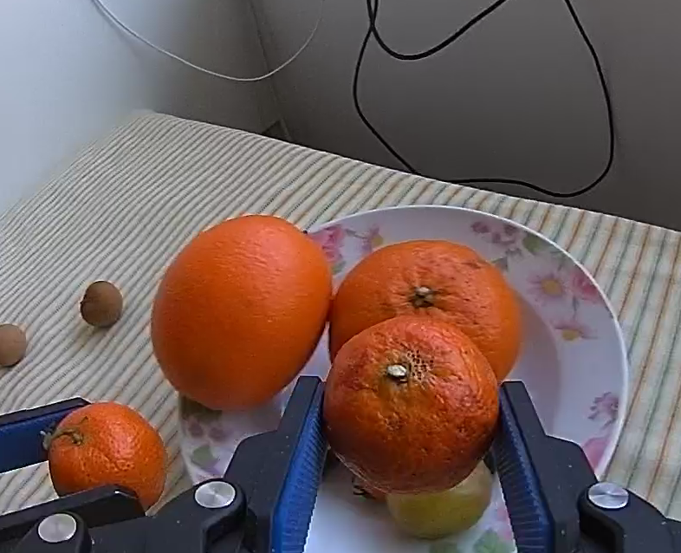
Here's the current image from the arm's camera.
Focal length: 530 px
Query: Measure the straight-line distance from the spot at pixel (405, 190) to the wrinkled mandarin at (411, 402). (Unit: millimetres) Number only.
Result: 237
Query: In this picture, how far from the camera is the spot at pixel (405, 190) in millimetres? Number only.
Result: 323
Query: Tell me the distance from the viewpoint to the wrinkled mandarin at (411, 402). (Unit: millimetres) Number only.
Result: 100
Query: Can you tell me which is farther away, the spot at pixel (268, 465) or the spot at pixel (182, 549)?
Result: spot at pixel (268, 465)
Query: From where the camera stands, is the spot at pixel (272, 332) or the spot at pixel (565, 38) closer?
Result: spot at pixel (272, 332)
